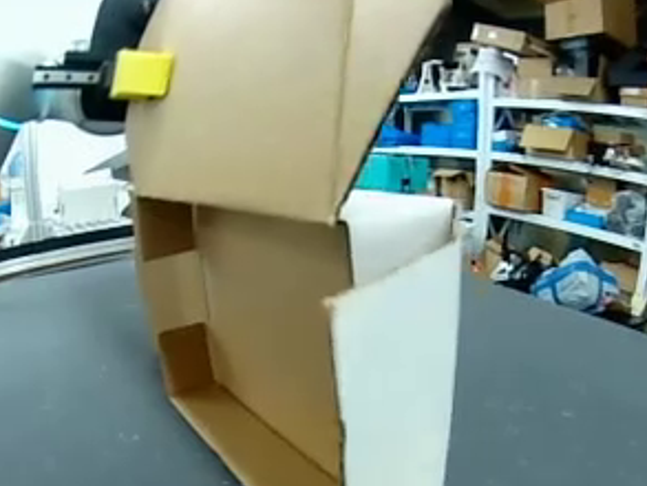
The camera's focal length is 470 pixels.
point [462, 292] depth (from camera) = 57.8 centimetres.
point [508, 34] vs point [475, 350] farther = Point [508, 34].
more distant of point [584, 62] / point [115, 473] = Point [584, 62].
